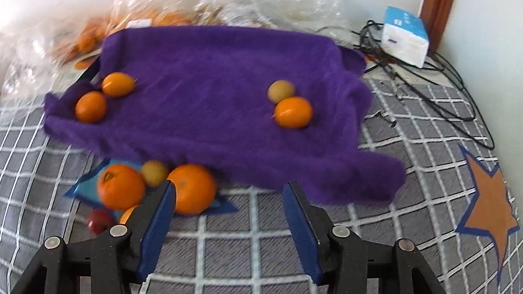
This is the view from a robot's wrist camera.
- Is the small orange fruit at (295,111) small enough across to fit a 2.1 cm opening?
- no
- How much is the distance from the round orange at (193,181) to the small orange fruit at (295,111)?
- 11.3 cm
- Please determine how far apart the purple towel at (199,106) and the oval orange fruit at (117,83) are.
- 10.9 cm
